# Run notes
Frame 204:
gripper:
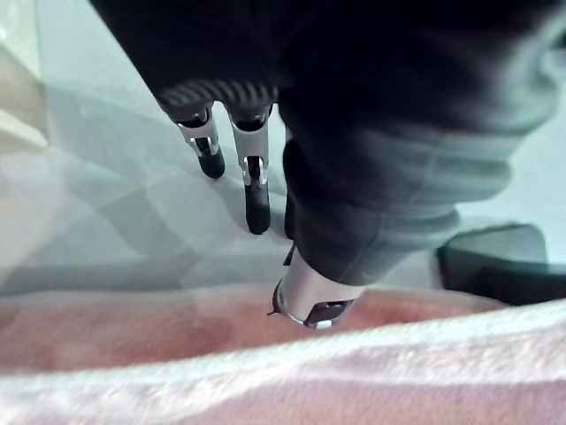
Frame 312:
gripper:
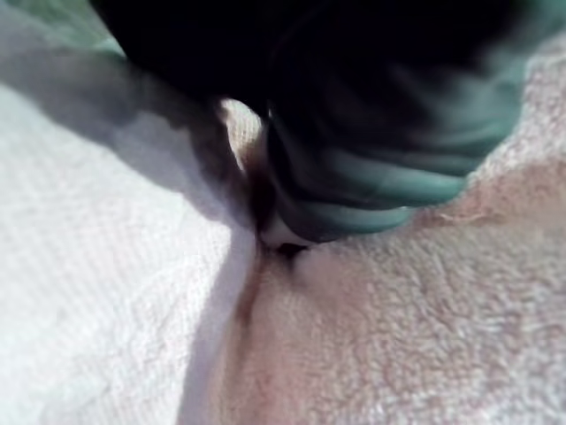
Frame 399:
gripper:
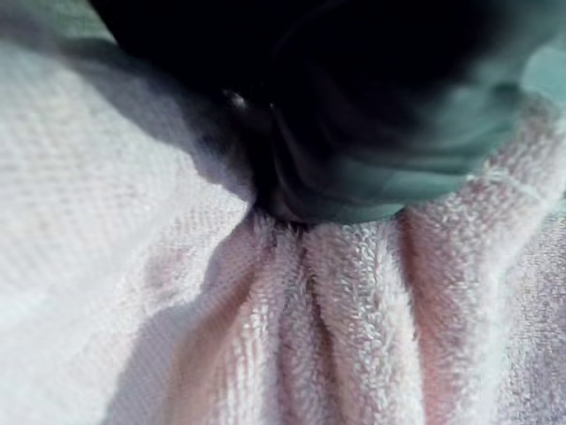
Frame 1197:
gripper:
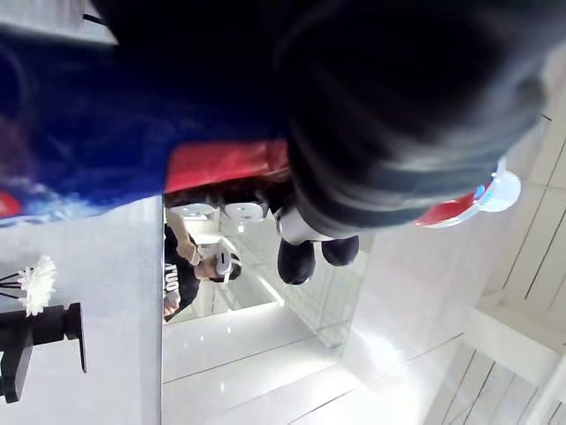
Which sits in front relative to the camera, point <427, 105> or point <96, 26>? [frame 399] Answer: point <427, 105>
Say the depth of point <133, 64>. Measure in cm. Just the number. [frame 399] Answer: 7.4
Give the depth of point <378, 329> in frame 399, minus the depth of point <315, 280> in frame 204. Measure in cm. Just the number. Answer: -2.8
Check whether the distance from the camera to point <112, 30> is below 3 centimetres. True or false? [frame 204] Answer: false
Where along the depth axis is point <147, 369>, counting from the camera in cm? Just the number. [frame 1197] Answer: 55.7
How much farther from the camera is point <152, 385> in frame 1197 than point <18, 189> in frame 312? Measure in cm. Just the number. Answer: 50.9
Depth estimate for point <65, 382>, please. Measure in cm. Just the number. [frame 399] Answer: 6.8
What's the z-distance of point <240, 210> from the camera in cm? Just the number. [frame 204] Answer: 16.4
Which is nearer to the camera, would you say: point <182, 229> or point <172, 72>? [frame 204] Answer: point <172, 72>
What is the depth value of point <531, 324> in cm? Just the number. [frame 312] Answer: 6.9
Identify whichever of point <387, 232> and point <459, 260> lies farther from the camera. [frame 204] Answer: point <459, 260>
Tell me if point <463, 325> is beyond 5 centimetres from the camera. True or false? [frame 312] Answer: true
